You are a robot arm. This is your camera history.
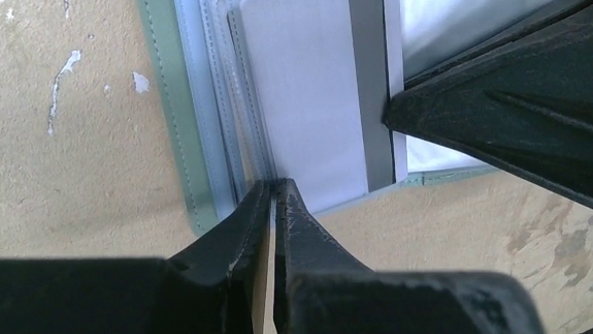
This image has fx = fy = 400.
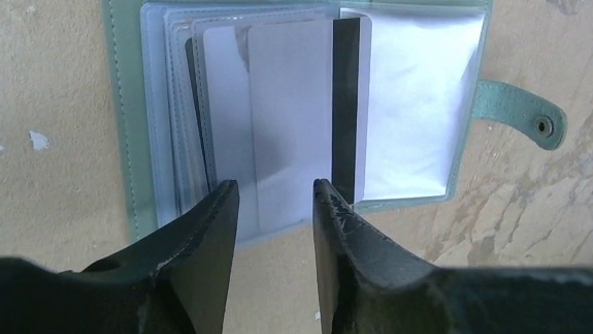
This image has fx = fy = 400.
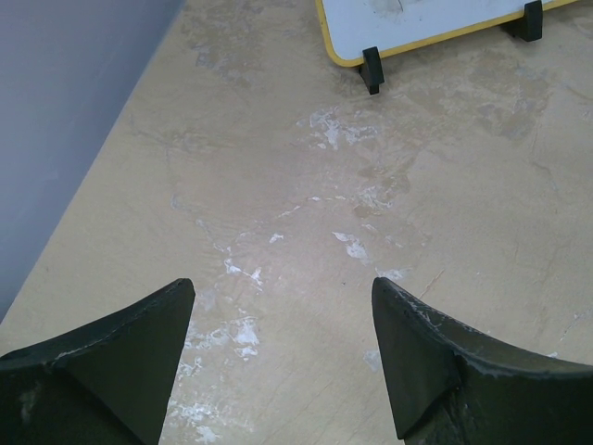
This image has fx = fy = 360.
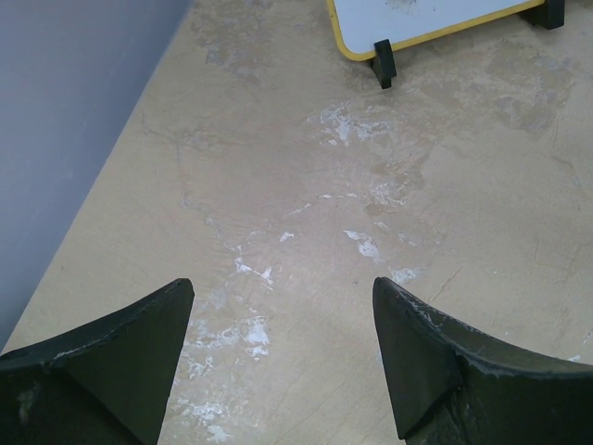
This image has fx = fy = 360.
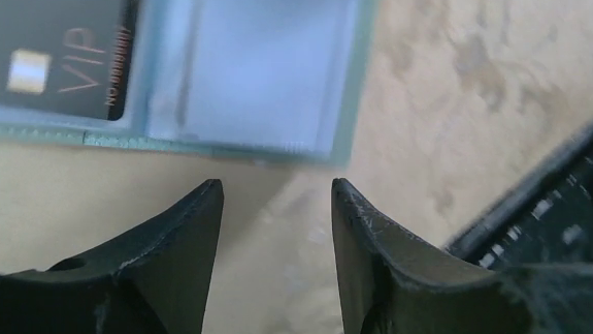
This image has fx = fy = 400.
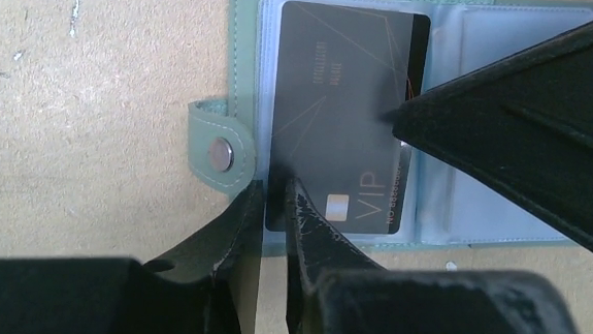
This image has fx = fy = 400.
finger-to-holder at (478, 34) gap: 96 millimeters
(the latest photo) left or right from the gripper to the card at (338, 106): right
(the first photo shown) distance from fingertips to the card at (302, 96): 35 millimeters
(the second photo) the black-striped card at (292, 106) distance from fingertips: 32 millimeters
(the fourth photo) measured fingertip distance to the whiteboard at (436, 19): 286 millimeters
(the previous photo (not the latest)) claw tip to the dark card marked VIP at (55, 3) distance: 93 millimeters
